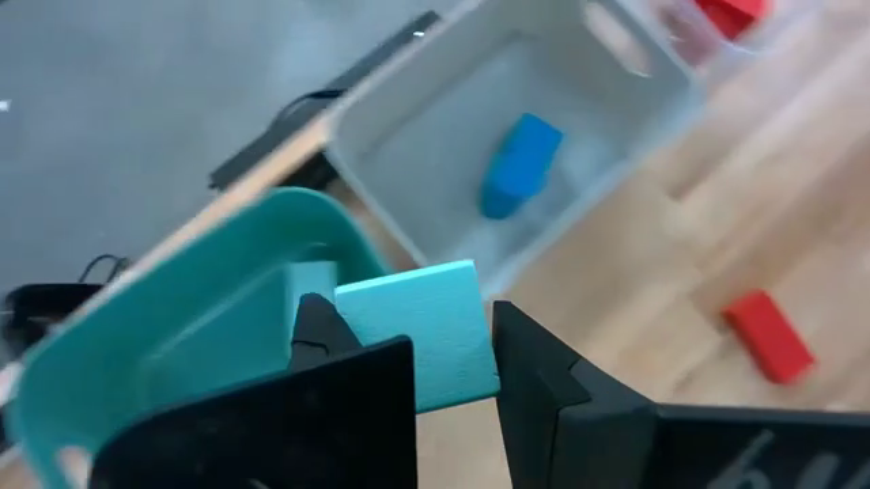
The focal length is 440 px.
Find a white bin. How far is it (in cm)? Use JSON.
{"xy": [514, 59], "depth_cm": 33.2}
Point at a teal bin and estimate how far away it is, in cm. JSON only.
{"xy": [185, 337], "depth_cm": 30.1}
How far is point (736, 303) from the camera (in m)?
0.314
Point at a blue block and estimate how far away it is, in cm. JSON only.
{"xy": [514, 181], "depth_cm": 26.2}
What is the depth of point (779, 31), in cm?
34.5
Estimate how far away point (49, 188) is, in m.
1.158
